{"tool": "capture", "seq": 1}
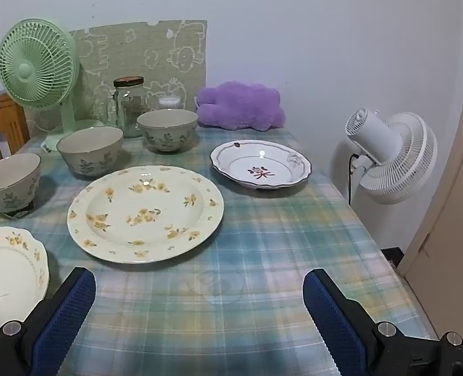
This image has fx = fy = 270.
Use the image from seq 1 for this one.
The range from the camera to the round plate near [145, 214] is 36 cm.
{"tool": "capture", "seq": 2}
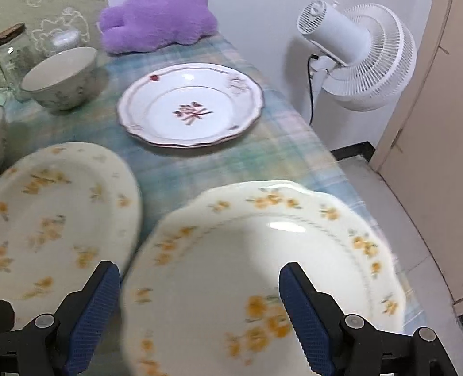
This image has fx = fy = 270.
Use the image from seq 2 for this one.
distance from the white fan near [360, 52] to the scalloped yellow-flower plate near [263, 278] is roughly 54 cm
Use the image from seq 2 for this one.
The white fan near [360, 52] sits 50 cm from the camera.
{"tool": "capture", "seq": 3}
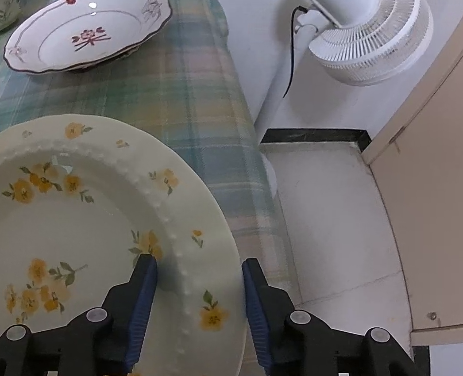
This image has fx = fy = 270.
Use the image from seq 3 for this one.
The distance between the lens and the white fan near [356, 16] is 38 cm.
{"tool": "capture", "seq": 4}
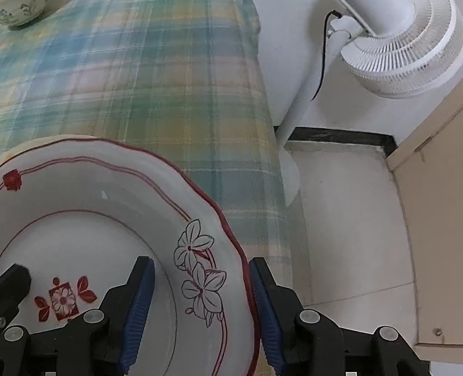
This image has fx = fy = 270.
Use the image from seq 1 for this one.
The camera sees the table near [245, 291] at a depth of 27 cm.
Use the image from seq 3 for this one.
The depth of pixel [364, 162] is 116 cm.
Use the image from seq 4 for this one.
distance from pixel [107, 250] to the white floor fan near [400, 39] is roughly 50 cm
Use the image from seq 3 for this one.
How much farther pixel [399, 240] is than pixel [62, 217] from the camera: 85 cm.
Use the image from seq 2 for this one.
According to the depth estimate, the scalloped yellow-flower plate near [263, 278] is 21 cm from the camera.
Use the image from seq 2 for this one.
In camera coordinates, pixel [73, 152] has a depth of 25 cm.
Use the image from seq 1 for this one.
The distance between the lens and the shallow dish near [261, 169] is 49 cm.
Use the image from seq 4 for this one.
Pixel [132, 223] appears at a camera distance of 12 cm.
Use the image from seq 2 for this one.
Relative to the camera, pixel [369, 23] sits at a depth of 49 cm.
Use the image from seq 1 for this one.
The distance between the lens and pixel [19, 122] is 61 cm.
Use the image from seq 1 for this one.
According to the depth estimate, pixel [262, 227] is 36 cm from the camera.
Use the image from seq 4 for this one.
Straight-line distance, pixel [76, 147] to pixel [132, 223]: 5 cm.
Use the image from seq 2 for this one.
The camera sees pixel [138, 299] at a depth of 17 cm.
